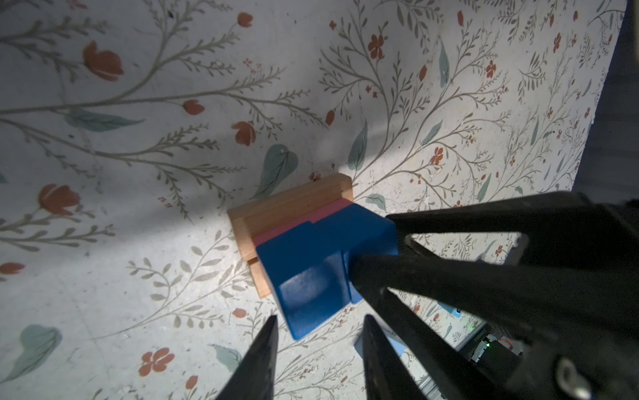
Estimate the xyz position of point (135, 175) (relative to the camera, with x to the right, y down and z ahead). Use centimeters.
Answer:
(-8.2, -1.0, 9.9)

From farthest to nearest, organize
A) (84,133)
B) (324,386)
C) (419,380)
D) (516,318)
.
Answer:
(419,380) → (324,386) → (84,133) → (516,318)

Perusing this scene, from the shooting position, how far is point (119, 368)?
0.389ft

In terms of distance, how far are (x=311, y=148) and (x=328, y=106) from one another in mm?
26

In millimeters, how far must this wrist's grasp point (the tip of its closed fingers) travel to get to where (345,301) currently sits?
16

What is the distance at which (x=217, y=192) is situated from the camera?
0.12m

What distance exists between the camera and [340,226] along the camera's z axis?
0.360ft

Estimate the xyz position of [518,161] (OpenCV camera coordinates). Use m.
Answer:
(0.252, -0.045, 0.285)

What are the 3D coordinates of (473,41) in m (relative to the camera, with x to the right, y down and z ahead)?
(0.126, -0.121, 0.184)

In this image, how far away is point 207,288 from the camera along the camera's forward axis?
130mm

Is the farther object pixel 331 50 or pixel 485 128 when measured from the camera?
pixel 485 128

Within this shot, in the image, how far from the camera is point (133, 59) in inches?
3.50

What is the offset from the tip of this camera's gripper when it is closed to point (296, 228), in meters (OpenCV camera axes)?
(-0.011, -0.037, 0.020)

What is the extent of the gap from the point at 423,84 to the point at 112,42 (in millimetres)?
180

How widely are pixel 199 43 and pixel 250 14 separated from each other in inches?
1.05

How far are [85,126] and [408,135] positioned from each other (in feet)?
0.61

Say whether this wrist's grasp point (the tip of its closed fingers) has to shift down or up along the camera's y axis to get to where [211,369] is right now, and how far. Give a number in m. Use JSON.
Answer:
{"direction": "down", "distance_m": 0.053}

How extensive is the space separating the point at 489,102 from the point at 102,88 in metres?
0.29

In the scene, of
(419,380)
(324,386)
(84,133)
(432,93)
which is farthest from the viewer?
(419,380)

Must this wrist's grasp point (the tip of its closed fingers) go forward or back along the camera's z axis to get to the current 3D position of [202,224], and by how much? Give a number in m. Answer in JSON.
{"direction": "forward", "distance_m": 0.025}

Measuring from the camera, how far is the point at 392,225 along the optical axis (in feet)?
0.35

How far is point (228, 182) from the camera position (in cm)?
12.0

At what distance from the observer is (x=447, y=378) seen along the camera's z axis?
0.08 meters

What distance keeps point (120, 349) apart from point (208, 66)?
14.0 centimetres

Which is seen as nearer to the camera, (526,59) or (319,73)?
(319,73)

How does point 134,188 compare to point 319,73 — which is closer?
point 134,188

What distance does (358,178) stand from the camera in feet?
0.54
